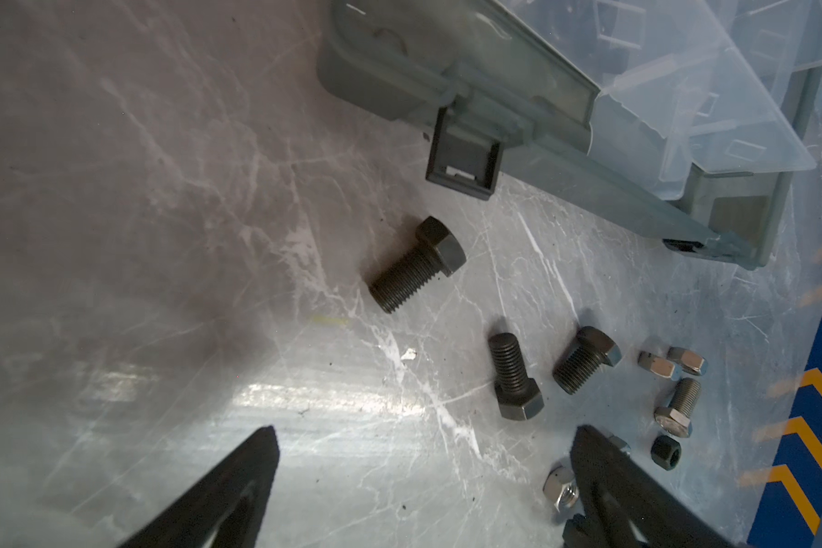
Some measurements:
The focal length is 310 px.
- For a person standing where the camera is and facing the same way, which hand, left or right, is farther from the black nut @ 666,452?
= left
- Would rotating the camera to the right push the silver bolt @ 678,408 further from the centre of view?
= no
